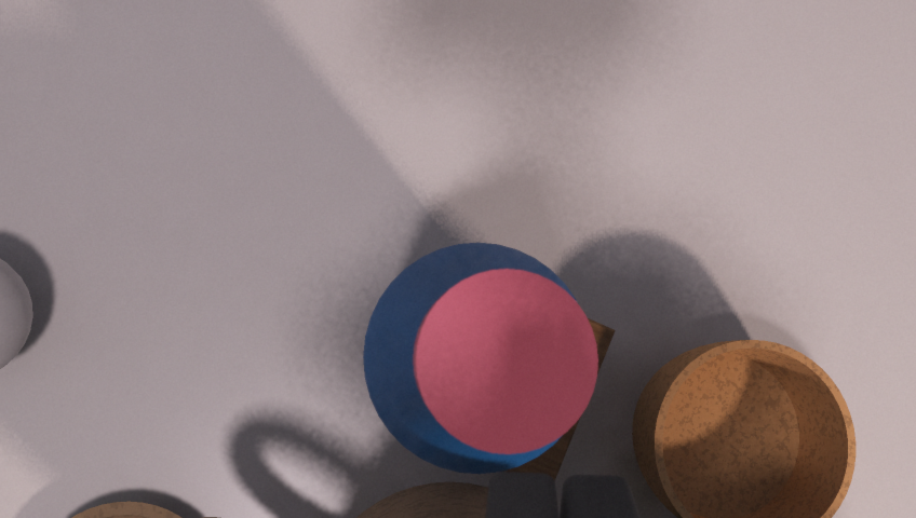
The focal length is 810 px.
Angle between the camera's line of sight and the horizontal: 82°
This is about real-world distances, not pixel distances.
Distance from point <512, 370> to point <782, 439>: 168 mm
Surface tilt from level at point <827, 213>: 0°
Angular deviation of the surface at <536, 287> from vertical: 90°
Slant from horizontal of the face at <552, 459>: 0°
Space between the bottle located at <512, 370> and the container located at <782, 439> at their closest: 37 mm
